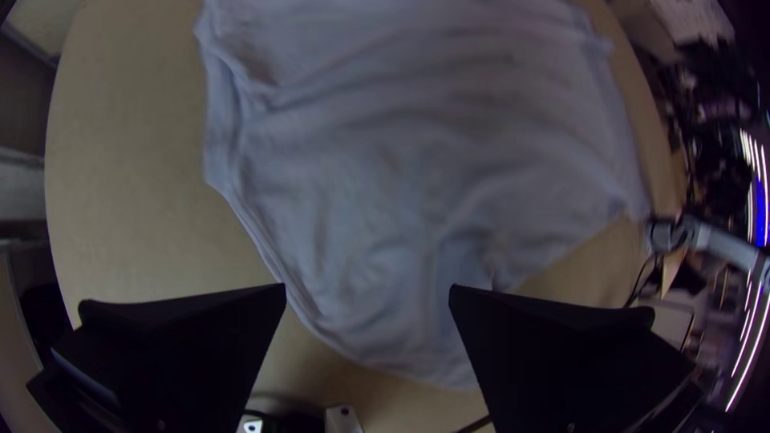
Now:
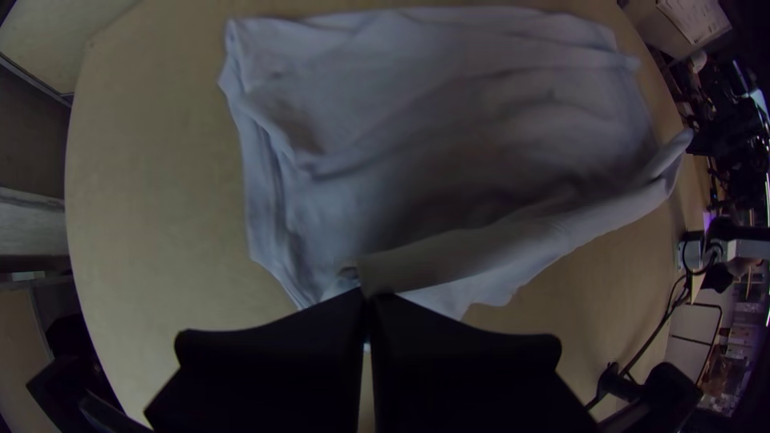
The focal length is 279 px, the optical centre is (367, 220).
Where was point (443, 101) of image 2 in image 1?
[397, 52]
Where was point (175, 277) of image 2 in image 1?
[137, 207]
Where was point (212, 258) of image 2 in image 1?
[172, 187]
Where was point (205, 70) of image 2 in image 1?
[186, 24]
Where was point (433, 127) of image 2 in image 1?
[386, 73]
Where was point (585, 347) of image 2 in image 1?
hidden
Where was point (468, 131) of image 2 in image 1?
[420, 79]
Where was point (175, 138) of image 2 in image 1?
[152, 82]
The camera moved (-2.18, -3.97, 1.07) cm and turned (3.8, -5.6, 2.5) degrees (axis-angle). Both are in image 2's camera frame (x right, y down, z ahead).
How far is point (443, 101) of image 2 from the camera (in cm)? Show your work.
Same point in image 1: (397, 52)
Lens distortion: too large to triangulate
Estimated depth ≈ 22.0 cm
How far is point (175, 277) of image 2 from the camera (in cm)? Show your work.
Same point in image 1: (137, 207)
Lens distortion: too large to triangulate
Estimated depth ≈ 19.7 cm
